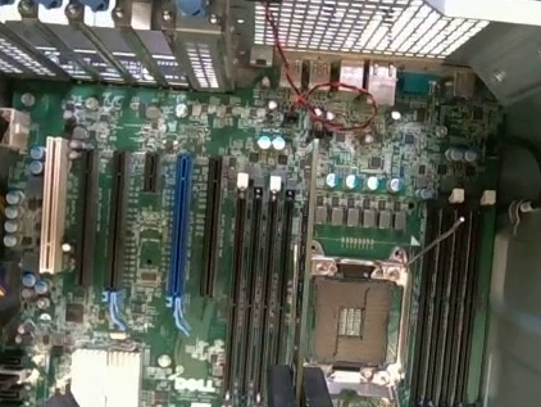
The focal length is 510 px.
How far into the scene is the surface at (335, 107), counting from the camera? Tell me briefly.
That's 13.1 inches.
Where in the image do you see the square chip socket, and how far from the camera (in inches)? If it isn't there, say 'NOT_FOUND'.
(357, 310), 13.0 inches
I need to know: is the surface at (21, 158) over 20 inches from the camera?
no
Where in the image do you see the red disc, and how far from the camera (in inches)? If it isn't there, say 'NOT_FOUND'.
NOT_FOUND
